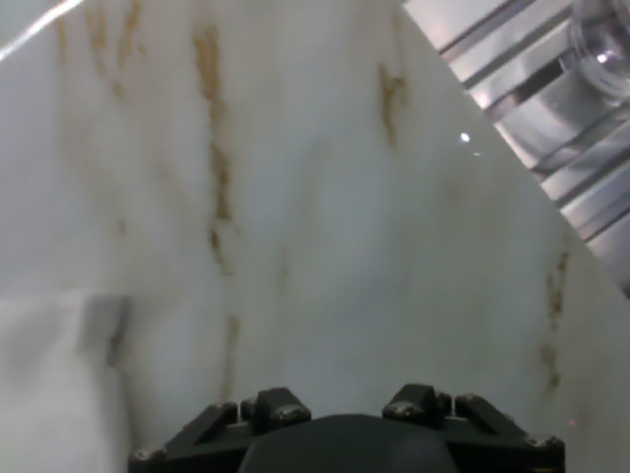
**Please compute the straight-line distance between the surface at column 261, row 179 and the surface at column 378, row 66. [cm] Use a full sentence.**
A string stretched from the surface at column 261, row 179 to the surface at column 378, row 66 would measure 8.4 cm.

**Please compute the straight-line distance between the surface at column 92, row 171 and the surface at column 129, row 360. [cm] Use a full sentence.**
A string stretched from the surface at column 92, row 171 to the surface at column 129, row 360 would measure 9.7 cm.

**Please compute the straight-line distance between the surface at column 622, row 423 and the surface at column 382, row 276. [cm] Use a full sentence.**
A string stretched from the surface at column 622, row 423 to the surface at column 382, row 276 would measure 14.1 cm.

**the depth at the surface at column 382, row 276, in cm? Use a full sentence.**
Seen from the camera, the surface at column 382, row 276 lies at a depth of 29.9 cm.

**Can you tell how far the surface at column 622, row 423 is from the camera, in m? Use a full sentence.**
The range from the camera to the surface at column 622, row 423 is 0.289 m.

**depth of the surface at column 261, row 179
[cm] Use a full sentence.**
From the lens, the surface at column 261, row 179 is about 30.5 cm away.

